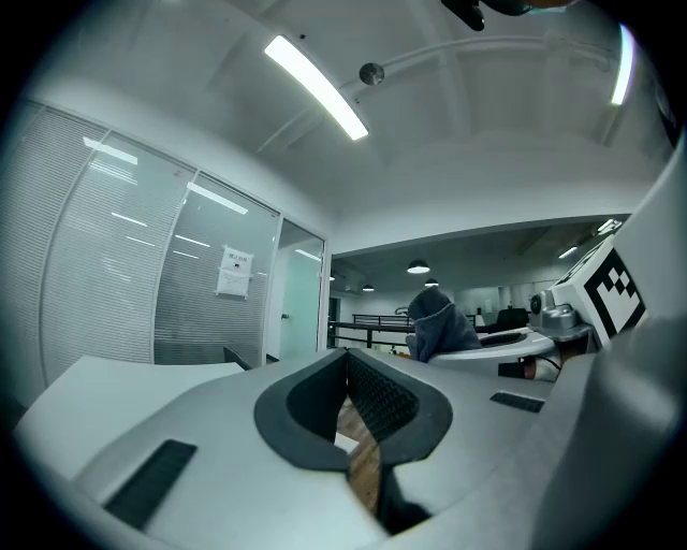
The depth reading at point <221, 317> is 1.37 meters.
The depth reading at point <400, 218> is 2.32 meters.
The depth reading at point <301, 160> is 2.53 meters.
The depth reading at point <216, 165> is 1.36 meters.
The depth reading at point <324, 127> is 1.97 meters.
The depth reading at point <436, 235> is 1.97 meters.
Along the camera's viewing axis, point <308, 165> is 2.68 meters out.
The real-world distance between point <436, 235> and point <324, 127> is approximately 2.29 meters.
